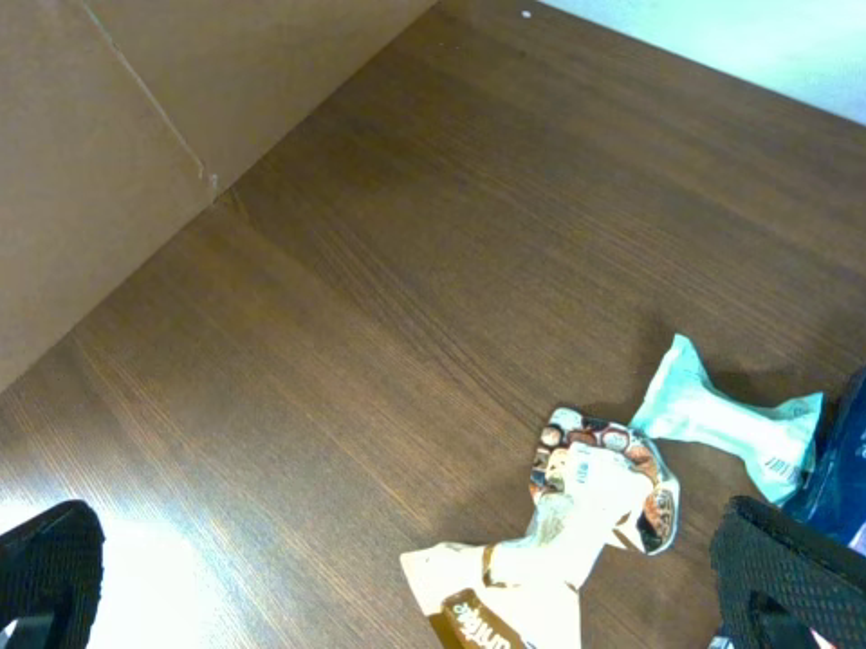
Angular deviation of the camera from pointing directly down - 29 degrees
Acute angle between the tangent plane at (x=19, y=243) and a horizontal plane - 88 degrees
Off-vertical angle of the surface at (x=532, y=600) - 76 degrees
